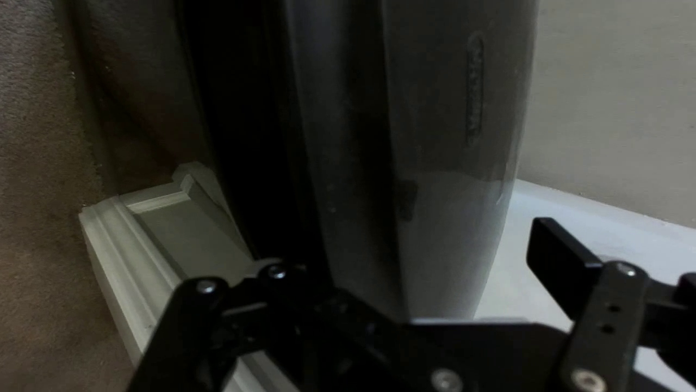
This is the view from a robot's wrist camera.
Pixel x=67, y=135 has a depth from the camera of 58.8 centimetres.
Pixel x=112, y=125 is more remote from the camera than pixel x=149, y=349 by 54.3 centimetres.
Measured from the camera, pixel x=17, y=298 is 58.9 centimetres away.
